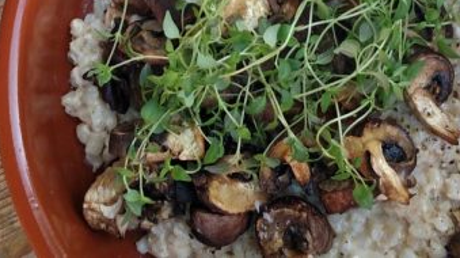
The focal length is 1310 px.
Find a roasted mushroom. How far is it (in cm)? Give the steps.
Location: (433, 94)
Edges: (426, 50), (447, 141)
Size in pixels = √((447 - 426)² + (141 - 50)²) = 93 px
Actual size ≈ 3.4 cm
Depth = focal length × actual size / size in pixels = 1310 × 3.4 / 93 = 47.9 cm
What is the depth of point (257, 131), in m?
0.48
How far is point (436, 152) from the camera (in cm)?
48.8
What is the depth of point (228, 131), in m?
0.48
